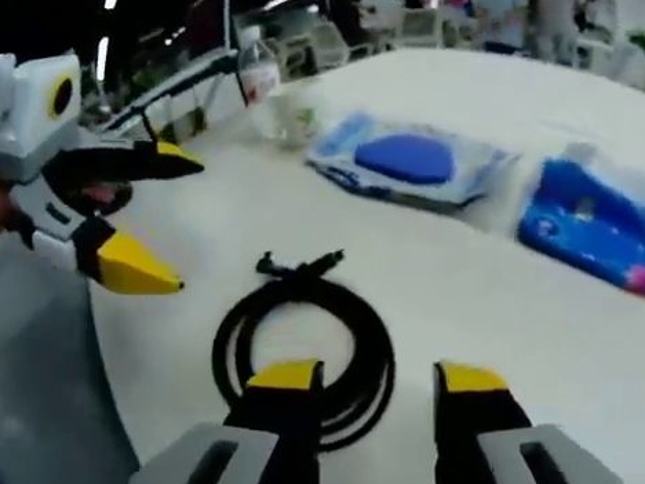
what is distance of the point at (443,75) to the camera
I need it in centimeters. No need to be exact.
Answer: 53
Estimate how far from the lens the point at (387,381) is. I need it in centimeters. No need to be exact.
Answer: 14
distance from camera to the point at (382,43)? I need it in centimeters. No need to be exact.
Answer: 267
